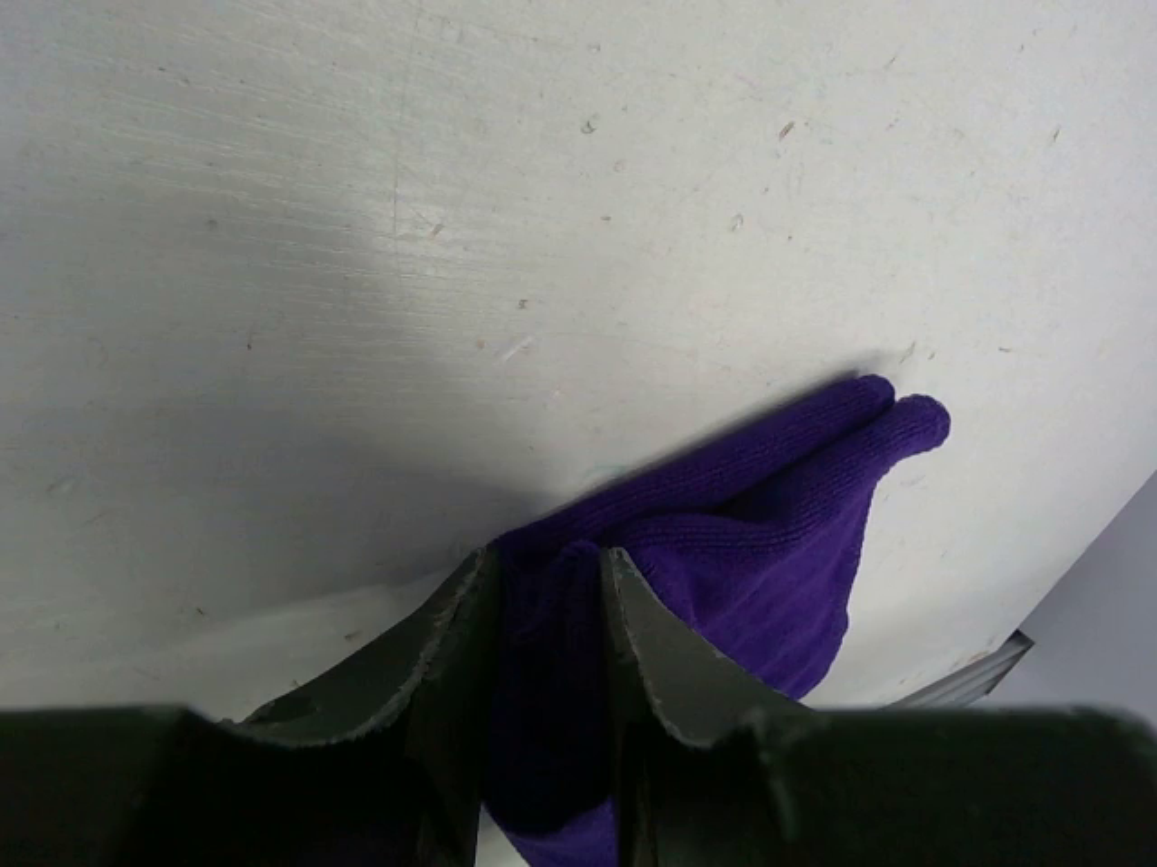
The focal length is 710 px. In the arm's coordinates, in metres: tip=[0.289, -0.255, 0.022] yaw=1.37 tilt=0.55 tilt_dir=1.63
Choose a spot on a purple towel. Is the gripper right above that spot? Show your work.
Purple towel: pixel (742, 531)
Where the gripper would land: (528, 524)
Gap right in the image: about 0.049 m
Gap up in the image: about -0.016 m
Image right, in the arm's axes = (cos(yaw), sin(yaw)) = (cos(1.37), sin(1.37)) = (0.199, 0.980)
Image up, in the arm's axes = (-sin(yaw), cos(yaw)) = (-0.980, 0.199)
Move = gap right * image right + gap up * image up = 0.049 * (0.199, 0.980) + (-0.016) * (-0.980, 0.199) = (0.025, 0.045) m
Target = tip + move = (0.289, -0.255) + (0.025, 0.045) = (0.314, -0.210) m
Length of the move = sqrt(0.025^2 + 0.045^2) = 0.051 m
Lined up (within 0.02 m)? 0.051 >= 0.02, so no
